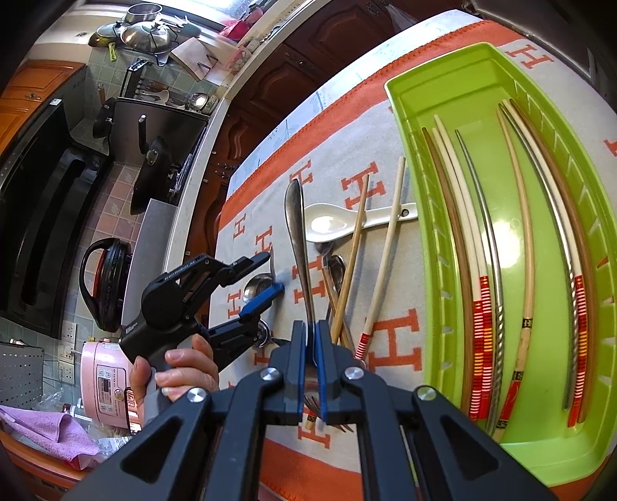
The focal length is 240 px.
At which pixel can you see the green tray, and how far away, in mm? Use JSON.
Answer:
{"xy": [444, 278], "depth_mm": 119}

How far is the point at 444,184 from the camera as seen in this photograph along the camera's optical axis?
0.478 ft

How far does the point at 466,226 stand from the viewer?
130 mm

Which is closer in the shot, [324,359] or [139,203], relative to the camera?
[324,359]

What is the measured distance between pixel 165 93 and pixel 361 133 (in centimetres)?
114.1

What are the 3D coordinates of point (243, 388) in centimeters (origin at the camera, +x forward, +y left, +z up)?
(7.0, 2.3, -4.2)

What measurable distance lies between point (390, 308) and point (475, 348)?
2.91 inches

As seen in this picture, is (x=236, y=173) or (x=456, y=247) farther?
(x=236, y=173)

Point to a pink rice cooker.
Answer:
[106,382]

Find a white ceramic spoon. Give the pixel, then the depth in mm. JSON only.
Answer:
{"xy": [347, 222], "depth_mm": 217}

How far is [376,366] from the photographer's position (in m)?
0.165

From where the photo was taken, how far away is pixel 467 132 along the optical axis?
14.0cm

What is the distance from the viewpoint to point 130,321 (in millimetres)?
405

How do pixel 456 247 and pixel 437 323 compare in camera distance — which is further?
pixel 456 247

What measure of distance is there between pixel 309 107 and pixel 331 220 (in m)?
0.283

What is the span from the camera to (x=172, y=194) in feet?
2.120

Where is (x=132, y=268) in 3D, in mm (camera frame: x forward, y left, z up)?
(445, 420, -8)

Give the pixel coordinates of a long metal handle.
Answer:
(297,247)

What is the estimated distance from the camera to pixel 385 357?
0.533 ft

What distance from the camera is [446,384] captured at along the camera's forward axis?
10.4 centimetres

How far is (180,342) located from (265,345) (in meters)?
0.124
